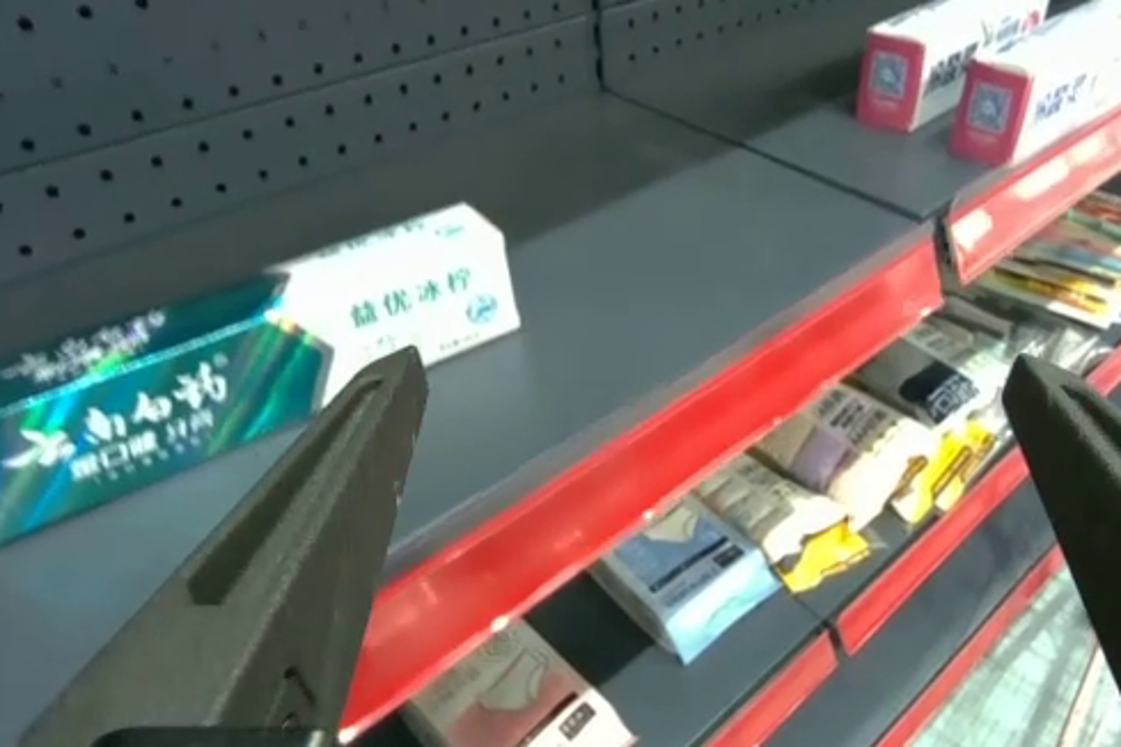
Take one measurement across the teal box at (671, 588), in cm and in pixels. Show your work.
Real size ≈ 12.7 cm
Edge pixels: (635, 619), (737, 534)
Apparent size = √((737 - 635)² + (619 - 534)²) = 133 px
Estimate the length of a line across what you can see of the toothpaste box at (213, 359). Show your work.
Real size ≈ 6.1 cm
Edge pixels: (192, 299), (244, 443)
Apparent size = √((244 - 192)² + (443 - 299)²) = 153 px
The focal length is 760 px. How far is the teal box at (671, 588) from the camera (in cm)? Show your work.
Distance = focal length · real size / apparent size = 760 · 12.7 / 133 = 72.6 cm
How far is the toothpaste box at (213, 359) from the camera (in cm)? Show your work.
Distance = focal length · real size / apparent size = 760 · 6.1 / 153 = 30.3 cm
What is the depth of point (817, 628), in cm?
72.1
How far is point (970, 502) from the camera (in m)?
0.83
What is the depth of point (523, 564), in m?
0.30
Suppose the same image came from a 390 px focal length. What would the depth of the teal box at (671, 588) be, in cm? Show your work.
Distance = focal length · real size / apparent size = 390 · 12.7 / 133 = 37.2 cm
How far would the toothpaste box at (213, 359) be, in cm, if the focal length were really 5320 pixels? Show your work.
Distance = focal length · real size / apparent size = 5320 · 6.1 / 153 = 212.1 cm
